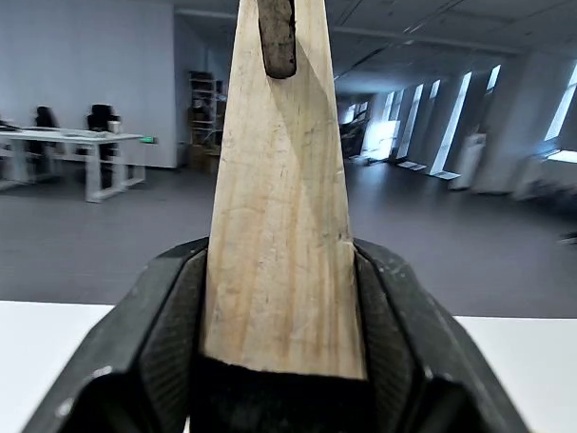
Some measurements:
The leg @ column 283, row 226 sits 0.08 meters from the camera.
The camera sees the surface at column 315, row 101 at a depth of 0.10 meters.
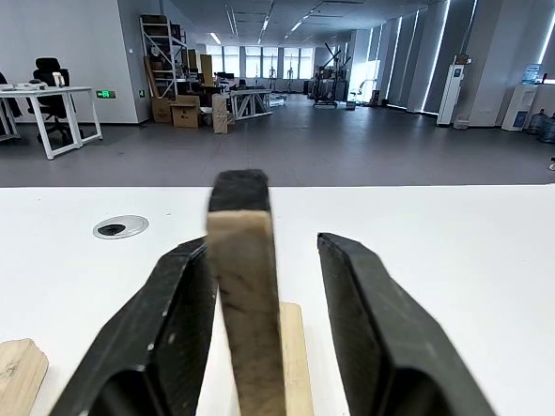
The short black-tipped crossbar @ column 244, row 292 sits 0.06 meters from the camera.
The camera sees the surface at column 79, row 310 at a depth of 0.21 meters.
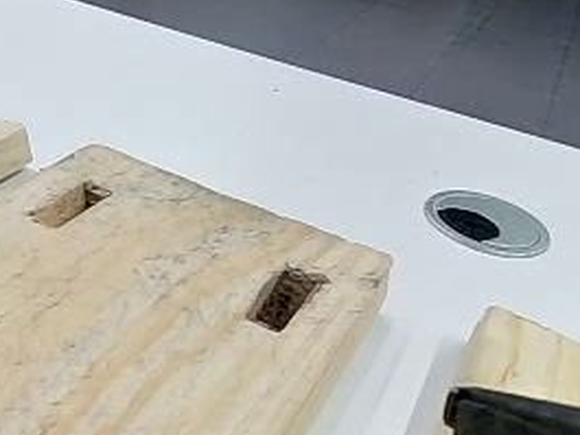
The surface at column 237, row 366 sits 0.19 meters from the camera.
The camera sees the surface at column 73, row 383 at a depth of 0.17 meters.
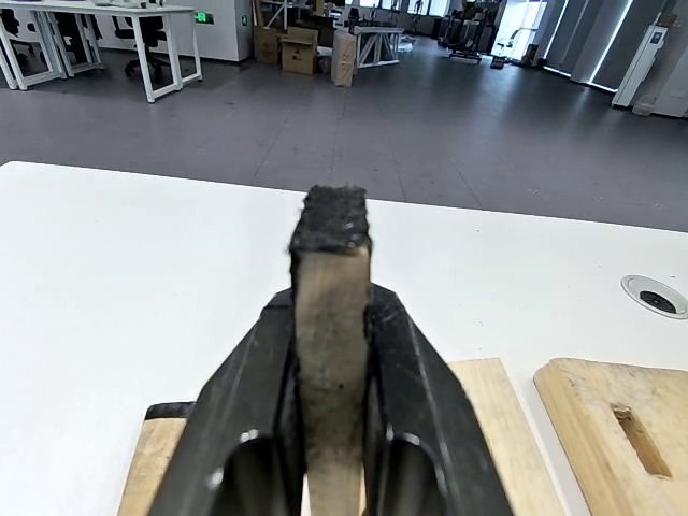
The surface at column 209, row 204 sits 0.34 meters from the camera.
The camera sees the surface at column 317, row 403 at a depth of 0.06 meters.
